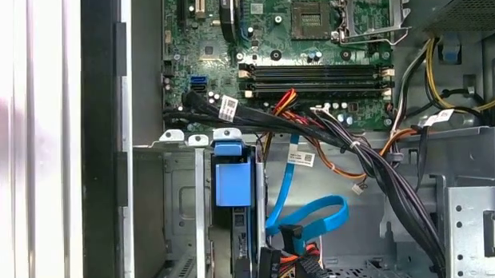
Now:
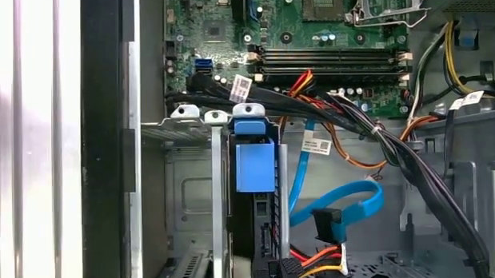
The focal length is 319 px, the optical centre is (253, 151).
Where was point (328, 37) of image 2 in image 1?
[315, 55]
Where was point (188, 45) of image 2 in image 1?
[184, 63]
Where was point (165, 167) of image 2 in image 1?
[163, 176]
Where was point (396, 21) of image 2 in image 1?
[379, 39]
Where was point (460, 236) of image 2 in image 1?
[425, 245]
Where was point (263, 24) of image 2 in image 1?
[254, 43]
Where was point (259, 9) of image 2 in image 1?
[250, 29]
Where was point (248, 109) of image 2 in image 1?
[226, 133]
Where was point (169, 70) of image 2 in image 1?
[167, 87]
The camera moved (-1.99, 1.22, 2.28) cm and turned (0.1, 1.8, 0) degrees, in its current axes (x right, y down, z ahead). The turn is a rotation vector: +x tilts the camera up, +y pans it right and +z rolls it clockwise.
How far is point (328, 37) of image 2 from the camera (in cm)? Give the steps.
Same point in image 1: (315, 55)
Lens distortion: small
Without the rotation = (315, 55) rotated by (-0.1, -1.8, 0) degrees = (305, 56)
Shift in x = 305 − 328 = -23 px
Pixels from centre = 305 − 253 = 52 px
Depth = (focal length × move right − pixels from centre × move ahead) ÷ shift = (319 × (-1.99) − 52 × 2.28) ÷ (-23) = (-634.81 − 118.56) ÷ (-23) = -753.37 ÷ (-23) = 32.8 cm
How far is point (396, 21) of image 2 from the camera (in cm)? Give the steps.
Same point in image 1: (379, 39)
Lens distortion: small
Without the rotation = (379, 39) rotated by (-0.1, -1.8, 0) degrees = (367, 41)
Shift in x = 367 − 396 = -29 px
Pixels from centre = 367 − 253 = 114 px
Depth = (focal length × move right − pixels from centre × move ahead) ÷ shift = (319 × (-1.99) − 114 × 2.28) ÷ (-29) = (-634.81 − 259.92) ÷ (-29) = -894.73 ÷ (-29) = 30.9 cm
